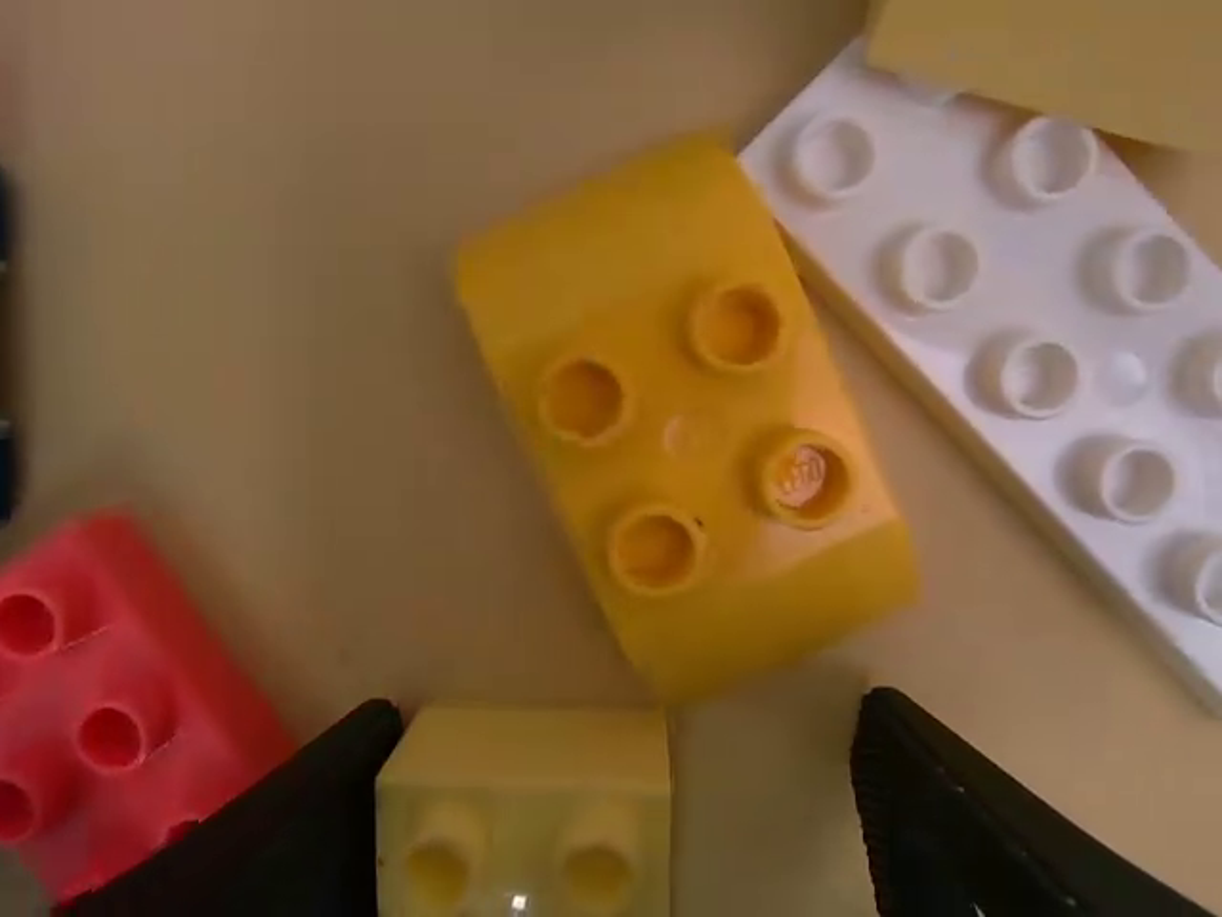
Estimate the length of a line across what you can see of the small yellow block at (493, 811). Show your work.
Actual span ≈ 3.2 cm
Endpoints: (377, 811), (671, 811)
Span in pixels = 671 − 377 = 294 px
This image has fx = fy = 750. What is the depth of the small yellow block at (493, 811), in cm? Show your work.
Depth = focal length × actual span ÷ span in pixels = 750 × 3.2 ÷ 294 = 8.2 cm
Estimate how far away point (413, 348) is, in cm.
9.6
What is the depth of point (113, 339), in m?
0.097
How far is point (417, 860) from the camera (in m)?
0.081
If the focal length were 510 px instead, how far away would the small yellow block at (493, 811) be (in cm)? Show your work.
Depth = focal length × actual span ÷ span in pixels = 510 × 3.2 ÷ 294 = 5.6 cm
